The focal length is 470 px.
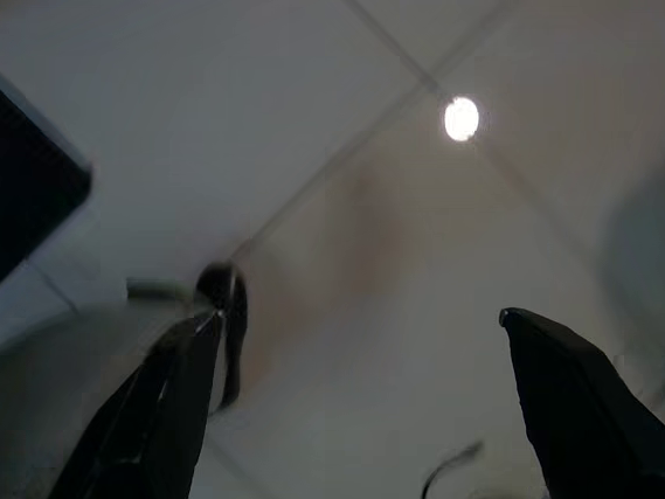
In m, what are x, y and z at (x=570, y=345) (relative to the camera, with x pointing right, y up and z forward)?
(0.043, -0.017, 0.086)

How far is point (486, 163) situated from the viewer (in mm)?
657

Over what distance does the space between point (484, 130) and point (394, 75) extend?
0.144 m

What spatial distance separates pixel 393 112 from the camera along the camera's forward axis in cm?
64.4

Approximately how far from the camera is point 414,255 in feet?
2.145

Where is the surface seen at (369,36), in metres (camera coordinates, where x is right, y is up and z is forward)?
(0.050, 0.285, 0.638)

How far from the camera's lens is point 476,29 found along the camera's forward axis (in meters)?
0.648

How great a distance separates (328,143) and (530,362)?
57.1 cm

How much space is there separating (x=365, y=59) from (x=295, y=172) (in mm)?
178

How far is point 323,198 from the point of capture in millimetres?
645

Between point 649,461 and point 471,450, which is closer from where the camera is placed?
point 649,461

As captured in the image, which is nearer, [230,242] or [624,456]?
[624,456]

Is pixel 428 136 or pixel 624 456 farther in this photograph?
pixel 428 136

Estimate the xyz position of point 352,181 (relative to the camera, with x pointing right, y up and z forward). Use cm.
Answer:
(2.7, 9.2, 64.5)

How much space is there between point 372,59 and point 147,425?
0.640 m

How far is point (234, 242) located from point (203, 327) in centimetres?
55.3

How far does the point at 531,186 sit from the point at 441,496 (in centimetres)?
46.3

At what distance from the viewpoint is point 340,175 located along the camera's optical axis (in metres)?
0.644

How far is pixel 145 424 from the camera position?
71mm

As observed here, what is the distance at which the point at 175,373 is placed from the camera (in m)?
0.082

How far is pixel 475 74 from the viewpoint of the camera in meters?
0.649
